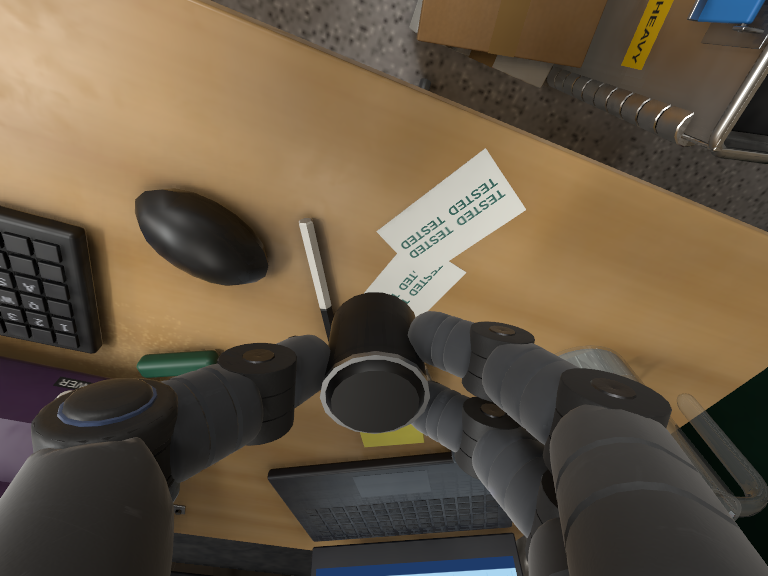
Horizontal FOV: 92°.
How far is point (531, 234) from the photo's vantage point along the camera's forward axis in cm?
29.9

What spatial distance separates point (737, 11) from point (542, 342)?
40.7cm

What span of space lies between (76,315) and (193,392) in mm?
320

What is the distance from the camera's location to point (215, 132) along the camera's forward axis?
25.2cm

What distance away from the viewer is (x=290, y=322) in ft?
1.17

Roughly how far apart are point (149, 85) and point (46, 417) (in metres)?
0.23

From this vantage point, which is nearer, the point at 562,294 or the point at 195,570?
the point at 562,294

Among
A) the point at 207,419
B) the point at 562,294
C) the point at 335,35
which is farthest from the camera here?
the point at 335,35

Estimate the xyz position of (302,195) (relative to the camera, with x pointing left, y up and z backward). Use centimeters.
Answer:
(6.1, 6.9, -27.9)

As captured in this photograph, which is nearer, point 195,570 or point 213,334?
point 213,334

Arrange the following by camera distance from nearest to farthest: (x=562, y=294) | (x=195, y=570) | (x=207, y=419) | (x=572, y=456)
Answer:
1. (x=572, y=456)
2. (x=207, y=419)
3. (x=562, y=294)
4. (x=195, y=570)

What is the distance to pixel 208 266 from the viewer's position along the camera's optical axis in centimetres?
27.4

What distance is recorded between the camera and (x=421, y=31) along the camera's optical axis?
63.5 centimetres

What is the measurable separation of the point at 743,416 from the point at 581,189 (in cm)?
123.7

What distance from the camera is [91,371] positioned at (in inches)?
15.61

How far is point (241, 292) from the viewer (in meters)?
0.33

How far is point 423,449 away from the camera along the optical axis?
49.0 centimetres

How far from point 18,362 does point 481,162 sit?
462 millimetres

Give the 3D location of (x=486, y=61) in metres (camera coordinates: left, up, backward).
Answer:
(-0.188, 0.415, -0.683)

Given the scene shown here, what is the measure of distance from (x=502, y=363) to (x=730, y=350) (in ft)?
1.37

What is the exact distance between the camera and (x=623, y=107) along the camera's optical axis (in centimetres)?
57.9

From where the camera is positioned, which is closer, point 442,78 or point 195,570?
point 442,78

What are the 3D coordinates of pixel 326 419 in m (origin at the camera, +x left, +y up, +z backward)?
(0.069, -0.159, -0.449)
